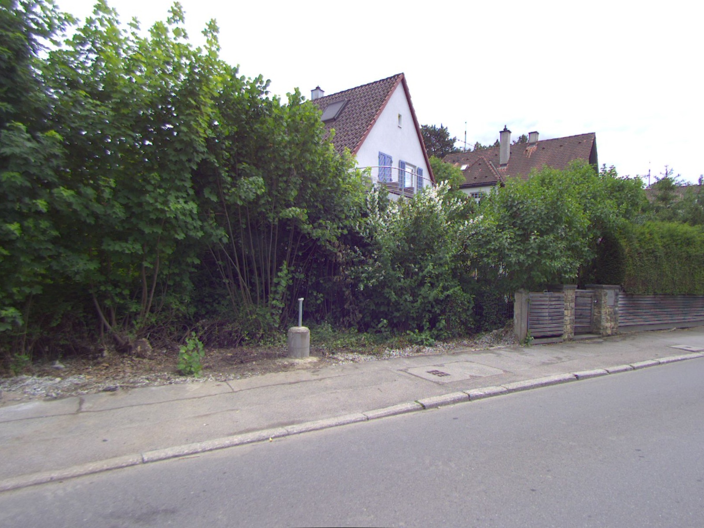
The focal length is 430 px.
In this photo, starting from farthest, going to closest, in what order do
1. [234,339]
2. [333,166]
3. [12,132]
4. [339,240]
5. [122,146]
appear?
[339,240] > [333,166] > [234,339] > [122,146] > [12,132]

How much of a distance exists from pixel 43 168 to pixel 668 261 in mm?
15279

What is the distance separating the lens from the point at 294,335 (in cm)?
747

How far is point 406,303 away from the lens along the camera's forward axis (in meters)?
9.39

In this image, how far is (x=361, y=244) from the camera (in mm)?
10516

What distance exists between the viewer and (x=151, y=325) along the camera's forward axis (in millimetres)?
7758

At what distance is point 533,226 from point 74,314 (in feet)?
29.8

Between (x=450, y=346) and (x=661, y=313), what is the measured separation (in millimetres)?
8826

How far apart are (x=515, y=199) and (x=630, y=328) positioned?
214 inches

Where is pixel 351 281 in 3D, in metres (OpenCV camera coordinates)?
(-0.01, 0.42, 10.83)

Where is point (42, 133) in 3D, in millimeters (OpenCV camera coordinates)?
(-3631, -1469, 5041)

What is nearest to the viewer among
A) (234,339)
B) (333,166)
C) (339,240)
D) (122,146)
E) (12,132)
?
(12,132)

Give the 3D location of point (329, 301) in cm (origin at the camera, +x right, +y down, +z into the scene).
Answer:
(-56, 87, 1051)

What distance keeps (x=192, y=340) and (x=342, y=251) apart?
373 centimetres

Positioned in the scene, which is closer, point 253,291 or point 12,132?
point 12,132

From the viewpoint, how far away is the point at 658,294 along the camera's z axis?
42.4 feet

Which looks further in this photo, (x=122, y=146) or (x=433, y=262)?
(x=433, y=262)

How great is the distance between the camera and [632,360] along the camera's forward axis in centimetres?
789

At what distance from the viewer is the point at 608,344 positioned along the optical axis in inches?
372

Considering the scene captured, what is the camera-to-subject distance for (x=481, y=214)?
9.57 m

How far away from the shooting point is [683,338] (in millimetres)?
10742

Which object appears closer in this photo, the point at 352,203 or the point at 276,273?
the point at 276,273

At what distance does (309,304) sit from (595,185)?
781 cm
